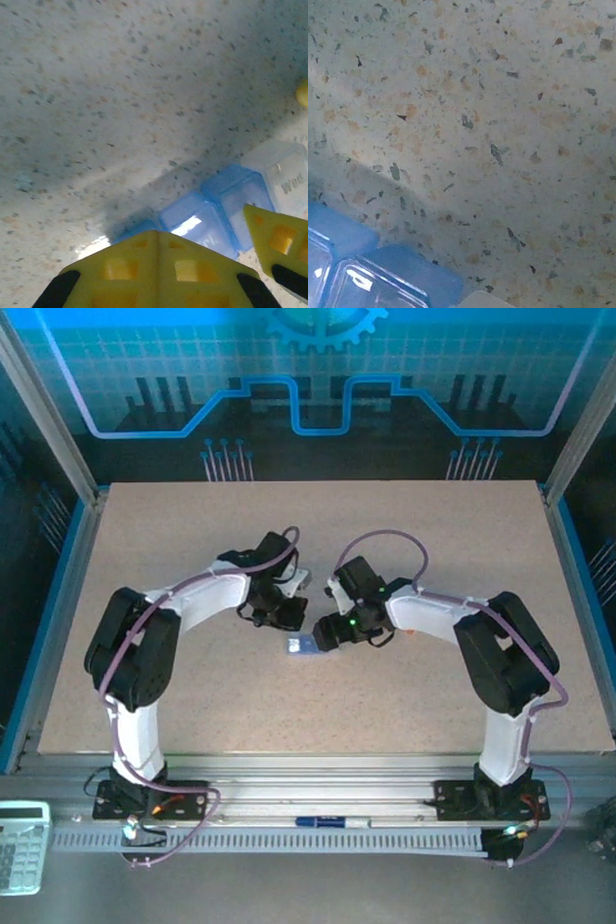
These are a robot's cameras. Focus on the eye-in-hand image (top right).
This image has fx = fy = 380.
Measured from the camera, the closer of point (385, 220) and the speckled table @ (585, 97) is the speckled table @ (585, 97).
From where the picture was taken, point (615, 123) is about 9.2 cm away.
The z-distance from the camera to point (604, 281) is 9.3 cm.
Comparing how far point (315, 67) and point (506, 38) are from the camera, the nearer is point (506, 38).
Point (440, 21) lies at roughly 11.0 cm from the camera.
The image puts point (587, 31) at a depth of 9.5 cm.
